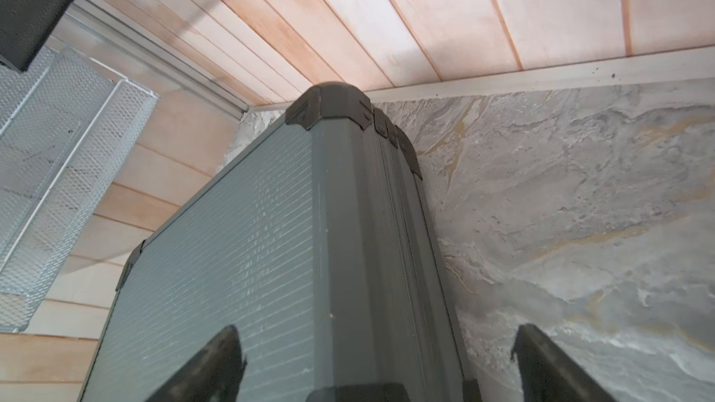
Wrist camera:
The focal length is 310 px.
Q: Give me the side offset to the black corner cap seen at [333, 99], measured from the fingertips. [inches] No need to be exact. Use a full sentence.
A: Centering the tool tip on the black corner cap seen at [333, 99] calls for a sideways translation of 1 in left.
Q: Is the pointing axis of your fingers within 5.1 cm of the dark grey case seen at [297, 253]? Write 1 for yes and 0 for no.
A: 1
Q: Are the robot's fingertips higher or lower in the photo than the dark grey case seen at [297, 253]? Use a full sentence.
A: The robot's fingertips are lower in the photo.
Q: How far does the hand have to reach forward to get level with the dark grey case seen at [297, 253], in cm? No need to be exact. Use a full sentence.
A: Only counting the approach direction, the dark grey case seen at [297, 253] is forward of the fingertip plane by 4 cm.
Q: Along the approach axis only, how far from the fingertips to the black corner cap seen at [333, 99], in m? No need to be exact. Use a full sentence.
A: The axial distance from the jaws to the black corner cap seen at [333, 99] is 0.11 m.
